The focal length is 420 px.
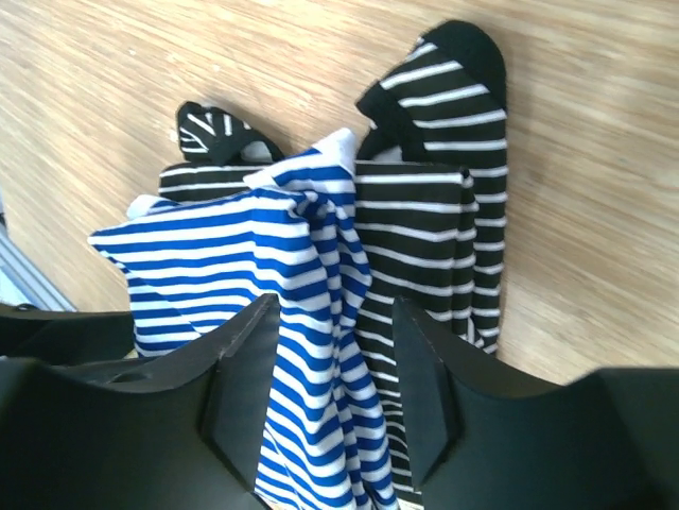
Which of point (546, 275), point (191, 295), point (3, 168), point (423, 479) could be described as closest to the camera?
point (423, 479)

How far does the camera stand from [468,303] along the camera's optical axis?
154 millimetres

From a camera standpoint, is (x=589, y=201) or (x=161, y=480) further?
(x=589, y=201)

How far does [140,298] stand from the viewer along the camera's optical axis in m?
0.223

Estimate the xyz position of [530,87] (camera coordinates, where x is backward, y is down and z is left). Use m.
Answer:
(-0.142, -0.057, -0.065)

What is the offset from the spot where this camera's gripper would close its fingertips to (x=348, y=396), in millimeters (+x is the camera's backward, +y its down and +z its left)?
(-22, 41, -6)

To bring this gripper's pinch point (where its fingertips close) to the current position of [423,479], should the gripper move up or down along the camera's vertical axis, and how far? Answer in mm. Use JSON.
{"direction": "down", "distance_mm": 34}

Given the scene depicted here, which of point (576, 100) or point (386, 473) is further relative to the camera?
point (386, 473)

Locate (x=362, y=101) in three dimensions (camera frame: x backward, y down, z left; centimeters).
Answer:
(-15.4, -5.7, -0.8)

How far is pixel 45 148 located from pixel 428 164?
0.399 m

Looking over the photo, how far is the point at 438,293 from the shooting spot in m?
0.145

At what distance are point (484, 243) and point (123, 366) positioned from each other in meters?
0.191

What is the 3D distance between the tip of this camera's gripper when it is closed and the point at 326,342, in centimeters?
1.4

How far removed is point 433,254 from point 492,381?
0.073 m

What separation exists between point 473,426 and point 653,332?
0.121 meters

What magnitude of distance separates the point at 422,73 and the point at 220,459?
0.129 m

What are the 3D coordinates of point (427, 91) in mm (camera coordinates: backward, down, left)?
(-142, -56, -29)

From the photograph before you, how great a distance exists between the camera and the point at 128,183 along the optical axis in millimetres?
315

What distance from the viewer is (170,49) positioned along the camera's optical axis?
243 mm

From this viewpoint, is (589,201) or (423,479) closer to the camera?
(423,479)

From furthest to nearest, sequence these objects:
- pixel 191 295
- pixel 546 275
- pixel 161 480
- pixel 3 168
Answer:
pixel 3 168
pixel 191 295
pixel 546 275
pixel 161 480

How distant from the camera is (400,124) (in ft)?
0.491

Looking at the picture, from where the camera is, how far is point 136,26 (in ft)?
0.834

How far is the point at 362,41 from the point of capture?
0.172 metres

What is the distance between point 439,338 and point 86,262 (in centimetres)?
41.4

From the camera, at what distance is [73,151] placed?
0.353 metres

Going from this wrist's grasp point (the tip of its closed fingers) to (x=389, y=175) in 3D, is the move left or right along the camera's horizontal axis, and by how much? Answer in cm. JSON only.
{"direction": "right", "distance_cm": 2.0}
